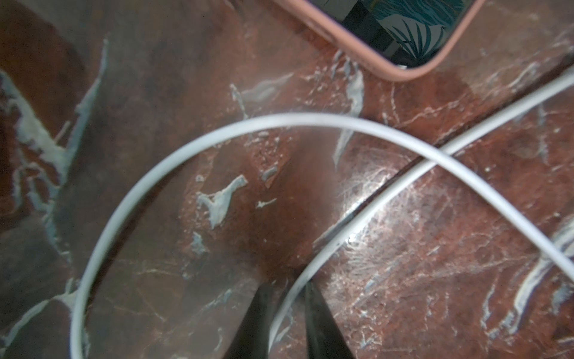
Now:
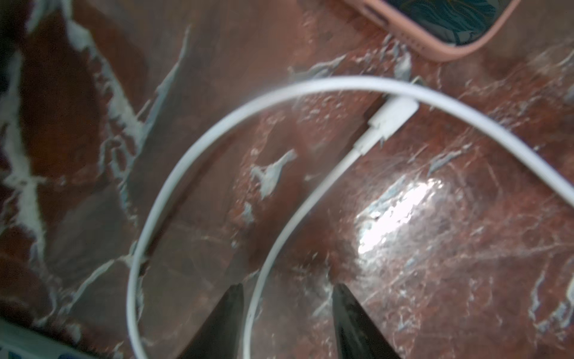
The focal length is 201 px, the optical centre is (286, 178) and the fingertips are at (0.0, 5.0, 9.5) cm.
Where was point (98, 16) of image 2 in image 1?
out of view
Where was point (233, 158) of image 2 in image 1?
[175, 186]
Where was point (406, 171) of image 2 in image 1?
[363, 195]
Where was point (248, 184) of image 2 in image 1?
[195, 212]
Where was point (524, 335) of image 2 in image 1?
[477, 343]
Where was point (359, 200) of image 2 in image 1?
[316, 226]
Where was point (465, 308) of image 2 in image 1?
[423, 323]
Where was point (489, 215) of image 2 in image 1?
[444, 235]
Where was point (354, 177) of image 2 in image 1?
[310, 202]
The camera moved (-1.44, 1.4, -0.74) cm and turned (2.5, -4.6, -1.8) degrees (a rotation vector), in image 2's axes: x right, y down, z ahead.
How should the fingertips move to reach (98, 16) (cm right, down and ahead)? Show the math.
Match in image 1: out of view, so can't triangulate
Depth by eye ≈ 8.8 cm
Right of the camera ≈ -8.2 cm
Down from the camera ≈ -6.6 cm
From the fingertips = (right, down, depth) - fingertips = (-8.2, -6.6, 8.8) - (0.0, 5.0, 9.5) = (-8.2, -11.6, -0.7) cm
Between the fingers? no
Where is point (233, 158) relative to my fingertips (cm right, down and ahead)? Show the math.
Match in image 1: (175, 186)
Lens distortion: small
Without the rotation = (175, 186) rotated by (-2.5, 4.6, 1.8) degrees = (195, 191)
Shift in x = 195 - 233 = -38 px
Pixels from centre = 195 - 286 = -91 px
Depth = (focal length * move right - pixels from centre * move ahead) / shift = (201 * (-1.44) - (-91) * (-0.74)) / (-38) = (-289.44 - 67.34) / (-38) = -356.78 / (-38) = 9.4 cm
Right of the camera = (x - centre x) * depth / focal length = (233 - 286) * 9.4 / 201 = -2.5 cm
Down from the camera = (y - centre y) * depth / focal length = (158 - 178) * 9.4 / 201 = -0.9 cm
From the fingertips = (right, down, depth) - fingertips = (-2.5, -0.9, 9.4) - (0.0, 5.0, 9.5) = (-2.5, -5.9, -0.1) cm
Between the fingers? no
